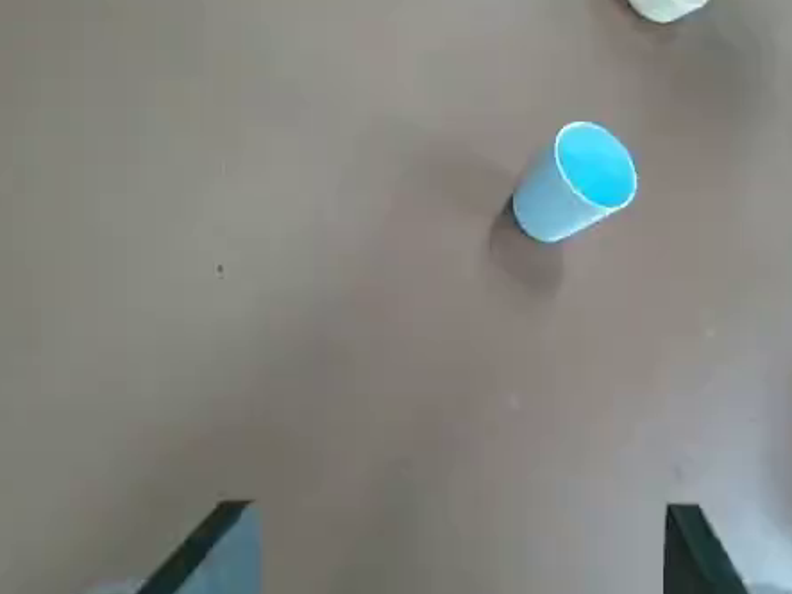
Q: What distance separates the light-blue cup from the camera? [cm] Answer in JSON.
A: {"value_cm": 51.3}
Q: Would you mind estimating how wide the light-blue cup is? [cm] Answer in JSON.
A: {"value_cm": 6.7}
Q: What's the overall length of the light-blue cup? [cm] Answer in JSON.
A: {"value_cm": 10.2}
